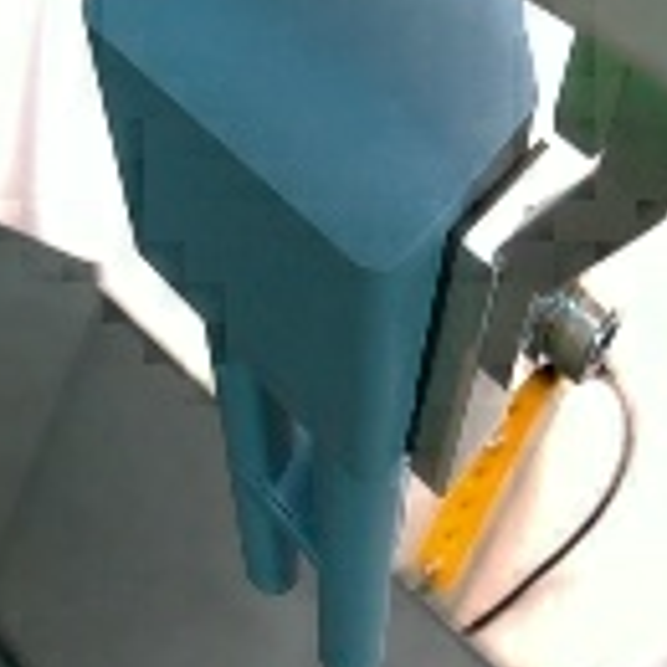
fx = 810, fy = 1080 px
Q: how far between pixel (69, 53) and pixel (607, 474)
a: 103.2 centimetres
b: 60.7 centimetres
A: b
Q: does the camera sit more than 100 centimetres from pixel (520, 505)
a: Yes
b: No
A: b
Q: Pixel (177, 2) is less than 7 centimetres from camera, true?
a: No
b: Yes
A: a
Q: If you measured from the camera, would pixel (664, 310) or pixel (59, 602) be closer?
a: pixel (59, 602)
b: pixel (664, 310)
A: a
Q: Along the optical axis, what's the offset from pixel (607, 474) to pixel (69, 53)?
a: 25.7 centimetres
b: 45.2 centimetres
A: a
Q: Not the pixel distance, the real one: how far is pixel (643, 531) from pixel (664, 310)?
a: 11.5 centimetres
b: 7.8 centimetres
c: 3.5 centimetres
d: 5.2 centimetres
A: a
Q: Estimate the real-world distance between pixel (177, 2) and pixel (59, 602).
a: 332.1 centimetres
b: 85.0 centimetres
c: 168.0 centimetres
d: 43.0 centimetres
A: d
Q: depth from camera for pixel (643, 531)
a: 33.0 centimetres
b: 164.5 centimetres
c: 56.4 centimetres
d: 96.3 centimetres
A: c
